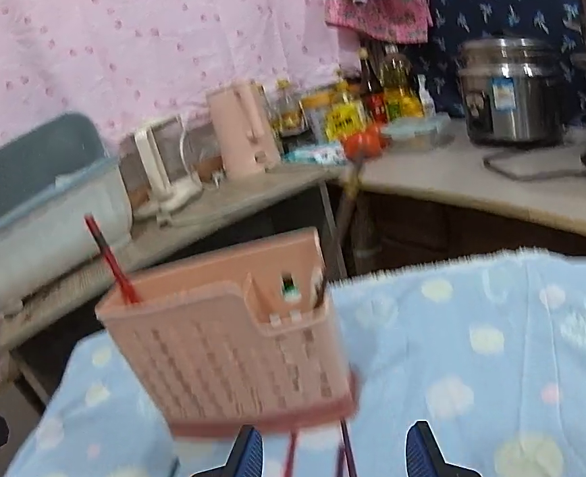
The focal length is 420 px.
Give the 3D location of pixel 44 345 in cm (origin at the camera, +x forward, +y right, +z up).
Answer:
(69.0, -48.7, -17.6)

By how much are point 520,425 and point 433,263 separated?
723 mm

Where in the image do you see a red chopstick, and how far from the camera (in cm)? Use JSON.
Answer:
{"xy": [113, 261], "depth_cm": 36.4}

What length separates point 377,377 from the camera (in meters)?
0.360

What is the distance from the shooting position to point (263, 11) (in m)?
1.172

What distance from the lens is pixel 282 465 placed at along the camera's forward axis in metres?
0.298

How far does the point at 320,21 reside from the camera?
1.271 m

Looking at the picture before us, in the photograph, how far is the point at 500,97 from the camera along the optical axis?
0.822 m

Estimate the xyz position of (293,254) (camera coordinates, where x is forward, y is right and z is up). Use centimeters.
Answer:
(33.4, 0.0, -1.3)

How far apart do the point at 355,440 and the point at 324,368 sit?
65 mm

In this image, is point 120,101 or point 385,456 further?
point 120,101

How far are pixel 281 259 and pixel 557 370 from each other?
0.834 ft

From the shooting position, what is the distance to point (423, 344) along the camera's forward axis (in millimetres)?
379

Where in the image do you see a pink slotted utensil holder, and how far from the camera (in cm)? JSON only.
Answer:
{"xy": [230, 346], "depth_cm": 30.4}

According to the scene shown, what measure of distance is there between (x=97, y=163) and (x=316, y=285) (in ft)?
1.998

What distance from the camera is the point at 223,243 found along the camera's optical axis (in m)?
0.978

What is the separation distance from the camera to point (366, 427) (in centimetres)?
31.0

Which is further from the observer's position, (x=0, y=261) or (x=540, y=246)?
(x=0, y=261)

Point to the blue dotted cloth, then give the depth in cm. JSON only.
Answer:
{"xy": [568, 393], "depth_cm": 26.6}

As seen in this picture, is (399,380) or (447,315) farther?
(447,315)
